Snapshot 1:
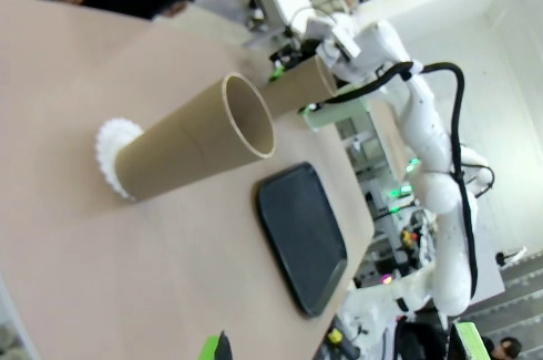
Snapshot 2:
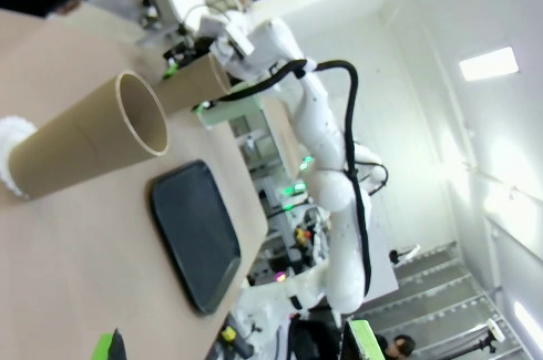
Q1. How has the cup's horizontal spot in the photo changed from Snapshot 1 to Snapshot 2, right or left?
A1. left

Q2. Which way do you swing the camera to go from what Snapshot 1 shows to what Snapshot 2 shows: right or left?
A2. right

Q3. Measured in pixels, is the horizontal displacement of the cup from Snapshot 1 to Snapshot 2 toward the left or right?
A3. left

